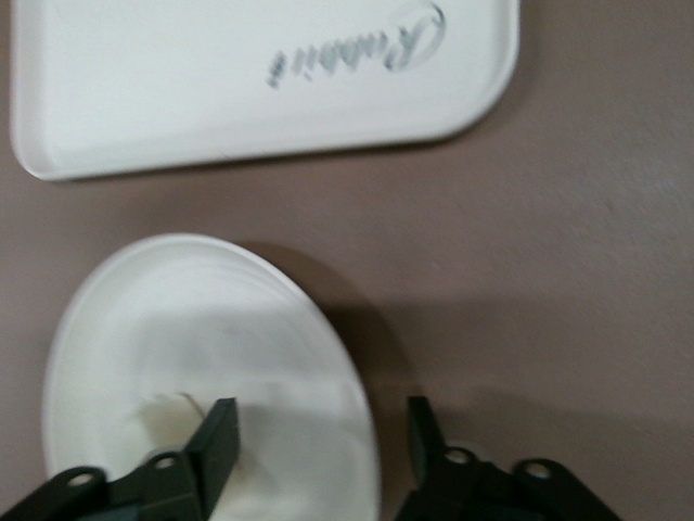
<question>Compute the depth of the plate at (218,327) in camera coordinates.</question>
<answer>approximately 20.3 cm</answer>
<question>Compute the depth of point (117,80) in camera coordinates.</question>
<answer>approximately 23.7 cm</answer>
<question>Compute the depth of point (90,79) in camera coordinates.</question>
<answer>approximately 24.6 cm</answer>
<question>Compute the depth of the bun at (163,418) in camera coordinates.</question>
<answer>approximately 20.8 cm</answer>
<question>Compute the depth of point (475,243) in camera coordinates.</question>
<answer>approximately 16.8 cm</answer>
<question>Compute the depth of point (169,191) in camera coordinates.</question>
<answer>approximately 22.8 cm</answer>
